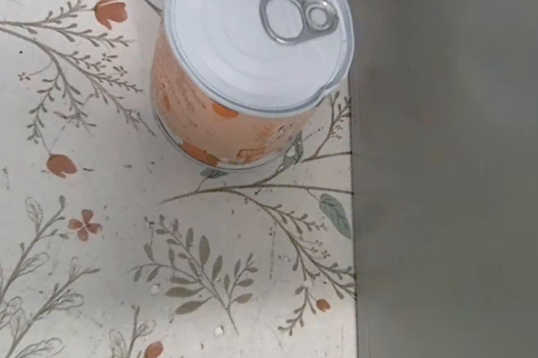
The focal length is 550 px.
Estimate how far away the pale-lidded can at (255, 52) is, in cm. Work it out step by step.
True span ≈ 7.2 cm
Opposite edges: (160, 35), (347, 69)
Apparent span = √((347 − 160)² + (69 − 35)²) = 190 px
Distance from the camera = focal length × true span ÷ apparent span = 550 × 7.2 ÷ 190 = 20.8 cm
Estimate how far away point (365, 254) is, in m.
0.247
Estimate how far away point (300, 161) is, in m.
0.265
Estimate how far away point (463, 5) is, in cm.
19.3
